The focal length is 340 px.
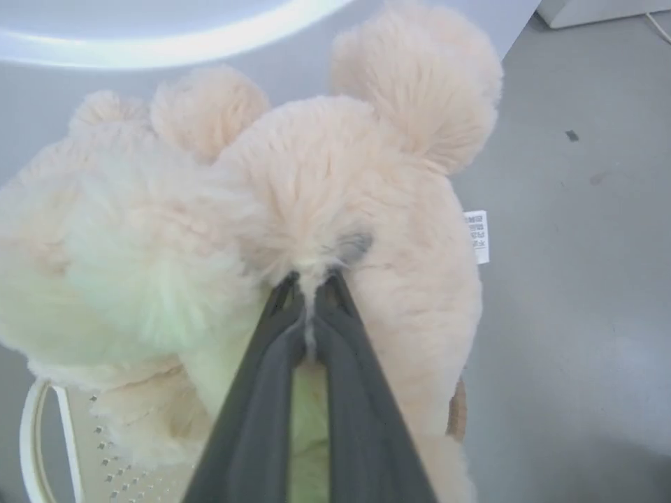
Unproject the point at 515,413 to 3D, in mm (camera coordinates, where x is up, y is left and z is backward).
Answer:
(-189, -209, -411)

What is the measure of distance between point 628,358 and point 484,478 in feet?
0.79

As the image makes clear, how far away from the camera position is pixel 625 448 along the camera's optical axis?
40.6 cm

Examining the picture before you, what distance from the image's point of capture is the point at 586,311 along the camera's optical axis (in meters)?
0.46

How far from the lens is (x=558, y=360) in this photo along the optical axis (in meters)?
0.43

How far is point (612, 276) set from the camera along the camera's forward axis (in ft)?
1.57

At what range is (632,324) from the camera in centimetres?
45.9

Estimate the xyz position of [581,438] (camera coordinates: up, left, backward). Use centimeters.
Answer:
(-21.7, -28.4, -40.7)

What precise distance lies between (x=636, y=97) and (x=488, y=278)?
46.8 centimetres

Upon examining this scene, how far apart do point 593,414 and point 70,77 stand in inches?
24.28

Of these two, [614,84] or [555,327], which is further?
[614,84]

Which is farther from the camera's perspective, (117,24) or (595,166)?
(595,166)

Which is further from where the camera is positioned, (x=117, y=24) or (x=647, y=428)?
(x=647, y=428)

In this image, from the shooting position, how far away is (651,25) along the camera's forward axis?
25.96 inches

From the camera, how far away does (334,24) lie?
0.827ft

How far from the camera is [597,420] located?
0.41 metres

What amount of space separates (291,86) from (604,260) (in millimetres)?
482
